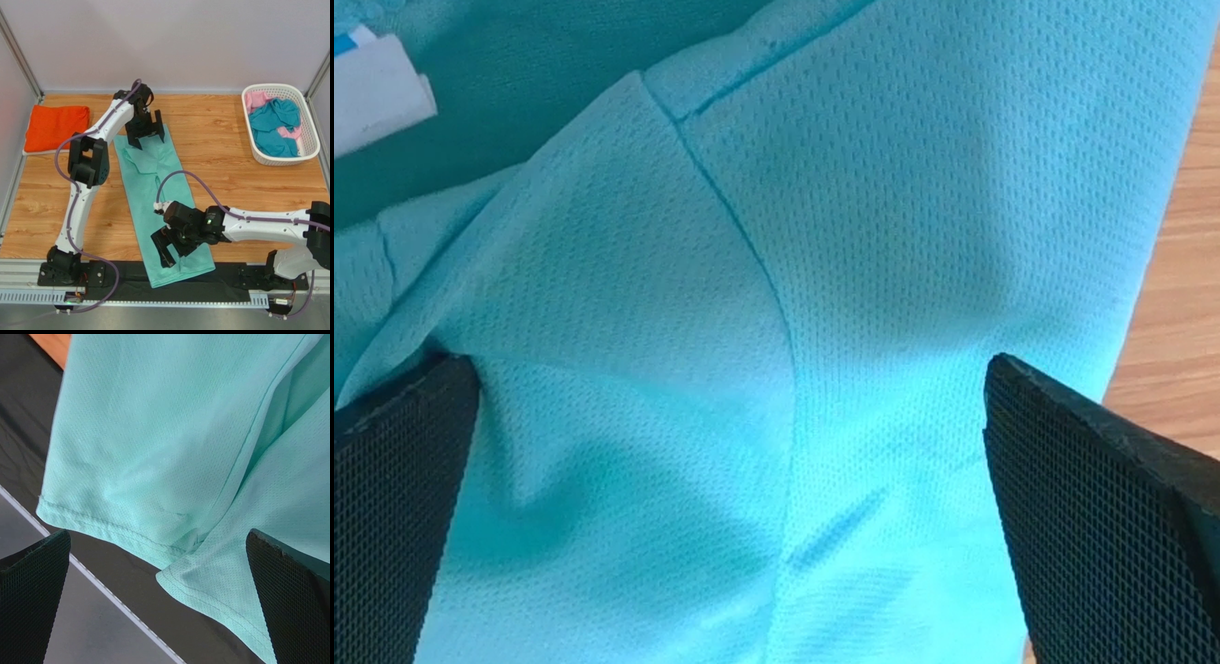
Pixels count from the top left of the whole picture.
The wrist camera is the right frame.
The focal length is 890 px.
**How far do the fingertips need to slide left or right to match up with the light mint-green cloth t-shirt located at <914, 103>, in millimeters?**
Just about 26mm right.

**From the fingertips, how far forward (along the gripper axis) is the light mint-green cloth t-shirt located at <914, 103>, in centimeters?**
That'd be 1.5cm.

